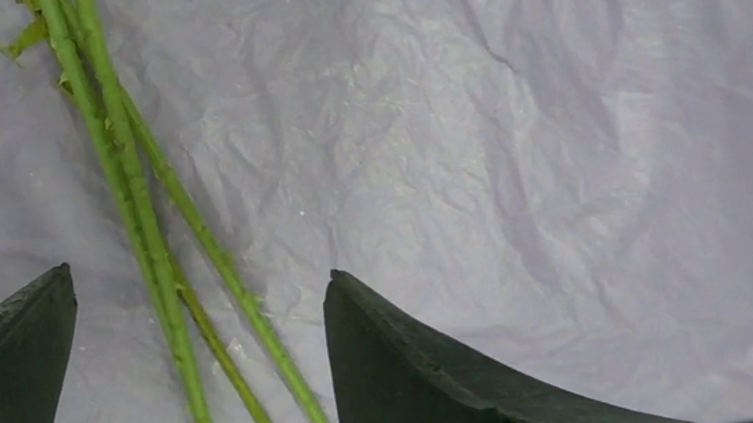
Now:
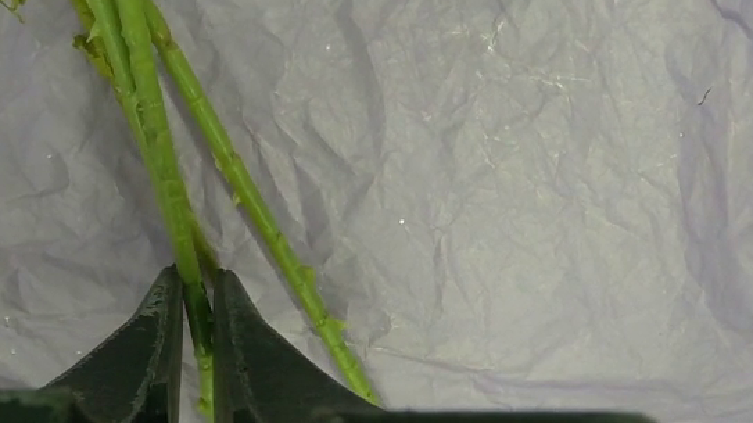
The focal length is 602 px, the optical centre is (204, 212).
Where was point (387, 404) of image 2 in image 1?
[300, 364]
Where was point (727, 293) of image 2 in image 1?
[534, 255]
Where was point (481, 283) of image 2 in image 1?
[363, 257]
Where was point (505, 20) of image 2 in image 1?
[358, 64]
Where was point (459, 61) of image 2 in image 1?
[330, 93]
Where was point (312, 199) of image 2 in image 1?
[234, 198]
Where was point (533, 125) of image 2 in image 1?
[385, 137]
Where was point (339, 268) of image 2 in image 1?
[258, 252]
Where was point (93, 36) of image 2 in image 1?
[63, 81]
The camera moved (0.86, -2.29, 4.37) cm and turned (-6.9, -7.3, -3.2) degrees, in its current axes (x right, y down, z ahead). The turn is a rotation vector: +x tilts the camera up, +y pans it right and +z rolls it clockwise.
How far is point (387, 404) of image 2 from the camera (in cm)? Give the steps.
Match in image 1: (300, 364)
Lens distortion: small
Without the rotation = (300, 364) rotated by (6.9, 7.3, 3.2) degrees = (371, 299)
Disparity in y = 299 − 404 = -105 px
Pixels from centre = 299 − 212 = 87 px
Depth = (focal length × move down − pixels from centre × move ahead) ÷ disparity = (602 × (-2.29) − 87 × 4.37) ÷ (-105) = (-1378.58 − 380.19) ÷ (-105) = -1758.77 ÷ (-105) = 16.8 cm
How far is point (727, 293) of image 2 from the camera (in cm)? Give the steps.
Match in image 1: (534, 255)
Lens distortion: too large to triangulate
Estimated depth ≈ 15.2 cm
